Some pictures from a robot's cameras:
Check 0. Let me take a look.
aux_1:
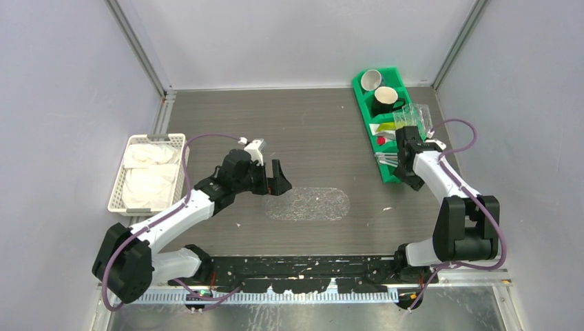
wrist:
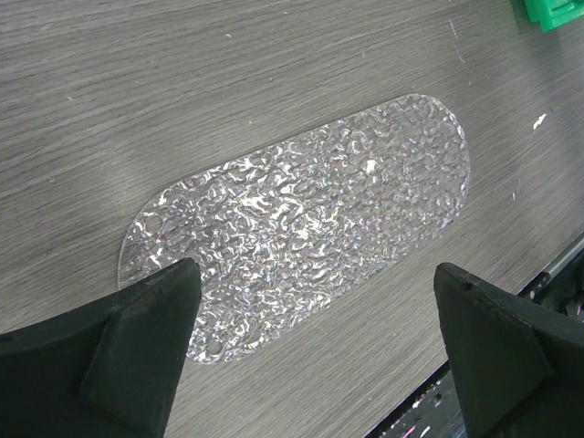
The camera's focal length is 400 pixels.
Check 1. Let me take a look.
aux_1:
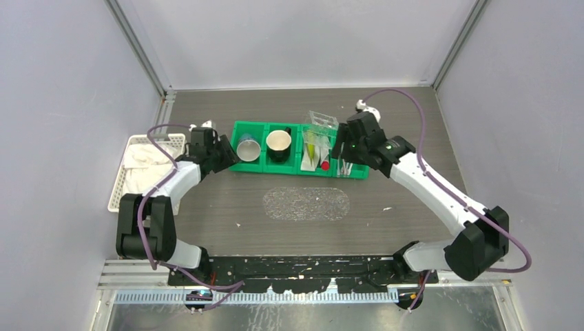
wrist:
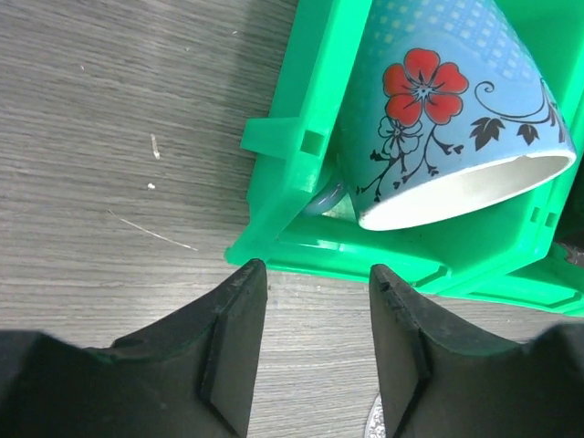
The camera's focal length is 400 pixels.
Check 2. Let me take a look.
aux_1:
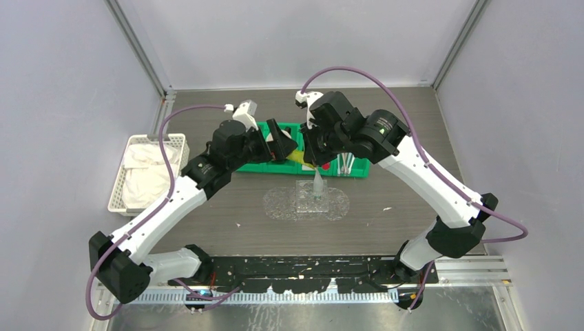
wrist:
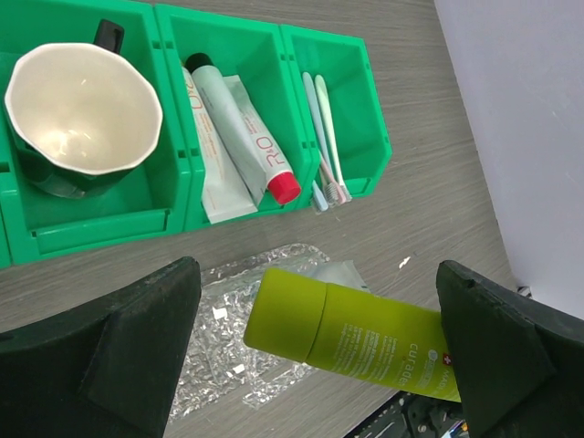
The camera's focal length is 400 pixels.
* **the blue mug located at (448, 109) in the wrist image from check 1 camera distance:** 116 millimetres
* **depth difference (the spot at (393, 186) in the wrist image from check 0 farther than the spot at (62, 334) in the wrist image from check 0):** 225 millimetres
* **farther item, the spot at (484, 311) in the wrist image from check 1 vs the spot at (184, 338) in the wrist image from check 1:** The spot at (484, 311) in the wrist image from check 1
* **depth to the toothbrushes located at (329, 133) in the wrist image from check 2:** 463 millimetres
